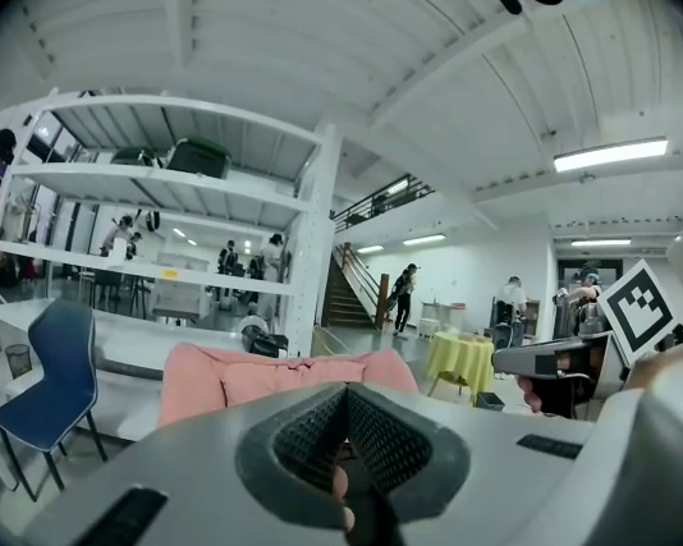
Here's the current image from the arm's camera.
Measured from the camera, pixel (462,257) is 378cm away.
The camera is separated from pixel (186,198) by 90cm.
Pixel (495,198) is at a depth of 230cm.
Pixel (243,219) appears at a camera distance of 126cm.
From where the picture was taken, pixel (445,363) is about 149cm away.
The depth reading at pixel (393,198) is 500cm.
